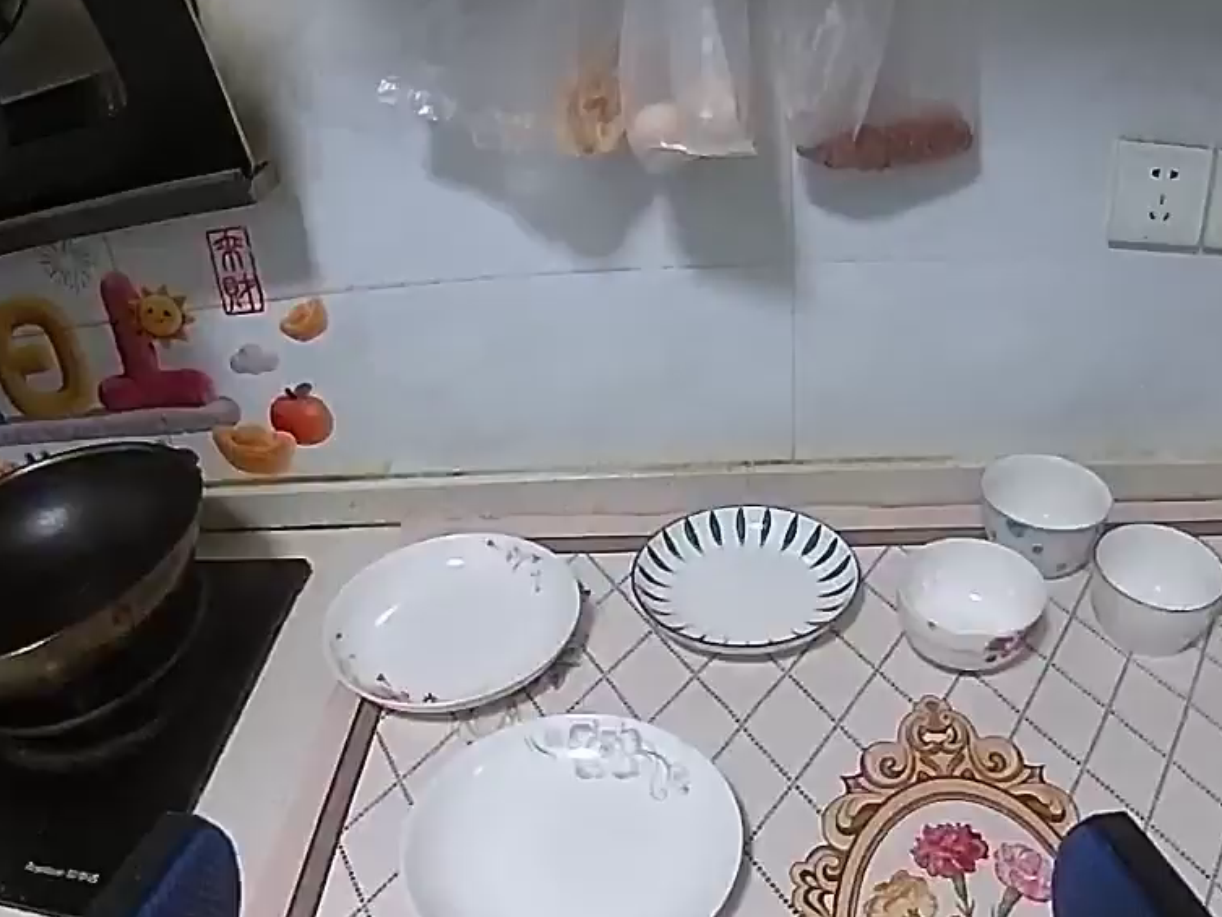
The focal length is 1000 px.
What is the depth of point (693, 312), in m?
0.795
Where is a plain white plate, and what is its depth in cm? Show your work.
Location: (572, 849)
Opposite edges: (401, 852), (747, 852)
Size in pixels = 747 − 401 = 346 px
Actual size ≈ 21.7 cm
Depth = focal length × actual size / size in pixels = 1000 × 21.7 / 346 = 62.7 cm
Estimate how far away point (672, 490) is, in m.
0.886
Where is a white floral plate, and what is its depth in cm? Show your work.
Location: (455, 622)
Opposite edges: (331, 661), (579, 585)
Size in pixels = √((579 − 331)² + (661 − 585)²) = 259 px
Actual size ≈ 20.9 cm
Depth = focal length × actual size / size in pixels = 1000 × 20.9 / 259 = 80.7 cm
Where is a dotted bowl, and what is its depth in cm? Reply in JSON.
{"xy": [1047, 512], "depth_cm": 79.4}
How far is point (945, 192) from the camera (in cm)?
71.7
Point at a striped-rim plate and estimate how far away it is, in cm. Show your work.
Location: (744, 580)
Opposite edges: (630, 581), (860, 581)
Size in pixels = 860 − 630 = 230 px
Actual size ≈ 18.6 cm
Depth = focal length × actual size / size in pixels = 1000 × 18.6 / 230 = 80.9 cm
